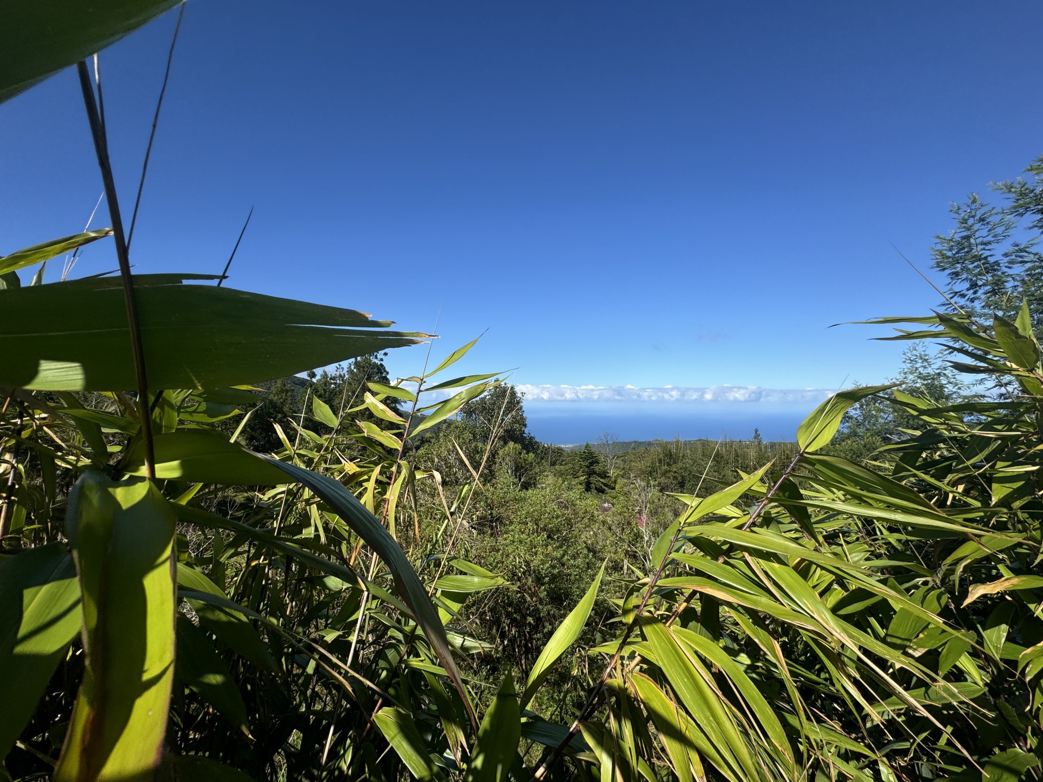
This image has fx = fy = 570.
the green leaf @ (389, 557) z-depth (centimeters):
32.3
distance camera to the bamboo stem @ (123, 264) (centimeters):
28.2
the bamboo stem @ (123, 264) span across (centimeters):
0.5
